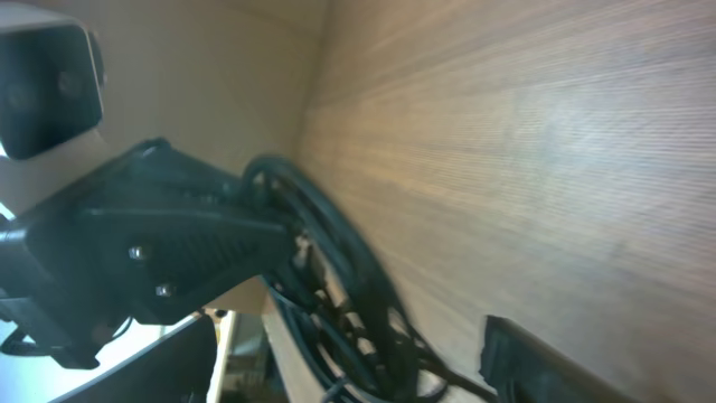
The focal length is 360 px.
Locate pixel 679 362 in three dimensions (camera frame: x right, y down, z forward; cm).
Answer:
(15.0, 7.4, 16.6)

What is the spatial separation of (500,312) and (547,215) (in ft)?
0.253

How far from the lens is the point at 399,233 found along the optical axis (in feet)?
1.295

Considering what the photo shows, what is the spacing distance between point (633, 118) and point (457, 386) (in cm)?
22.2

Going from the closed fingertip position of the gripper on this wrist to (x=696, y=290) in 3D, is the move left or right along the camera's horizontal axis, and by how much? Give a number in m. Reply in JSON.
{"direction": "right", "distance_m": 0.157}

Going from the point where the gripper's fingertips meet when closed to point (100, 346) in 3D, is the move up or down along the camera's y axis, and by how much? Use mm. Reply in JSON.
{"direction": "down", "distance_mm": 26}

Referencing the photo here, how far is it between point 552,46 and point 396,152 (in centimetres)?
20.3

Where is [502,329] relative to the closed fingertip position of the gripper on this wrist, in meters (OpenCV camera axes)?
(0.034, -0.005, -0.012)

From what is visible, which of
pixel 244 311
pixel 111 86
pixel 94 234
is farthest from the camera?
pixel 244 311

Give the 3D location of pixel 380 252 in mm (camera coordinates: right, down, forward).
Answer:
(31, 61, 426)

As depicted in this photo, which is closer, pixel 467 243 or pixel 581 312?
pixel 581 312

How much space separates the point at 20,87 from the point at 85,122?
2.7 centimetres

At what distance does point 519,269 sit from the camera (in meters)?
0.252

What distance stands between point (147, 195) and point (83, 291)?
45 millimetres

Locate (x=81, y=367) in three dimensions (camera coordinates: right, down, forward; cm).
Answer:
(-11.1, 6.8, 14.6)

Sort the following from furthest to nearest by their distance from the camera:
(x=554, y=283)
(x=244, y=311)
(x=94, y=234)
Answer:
(x=244, y=311) > (x=554, y=283) > (x=94, y=234)

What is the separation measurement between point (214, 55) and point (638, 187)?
76.3 centimetres

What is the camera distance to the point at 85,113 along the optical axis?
0.476 feet

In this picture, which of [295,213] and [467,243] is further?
[467,243]

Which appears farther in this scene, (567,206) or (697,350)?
(567,206)

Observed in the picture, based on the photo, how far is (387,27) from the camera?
20.07 inches

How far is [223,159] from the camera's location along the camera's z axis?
31.13 inches

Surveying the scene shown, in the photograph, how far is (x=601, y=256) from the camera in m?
0.204

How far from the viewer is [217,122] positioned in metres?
0.771

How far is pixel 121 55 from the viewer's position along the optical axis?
68.7cm

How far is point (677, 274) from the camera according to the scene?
17.2 centimetres

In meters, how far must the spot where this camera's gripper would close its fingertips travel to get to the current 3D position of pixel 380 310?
0.030
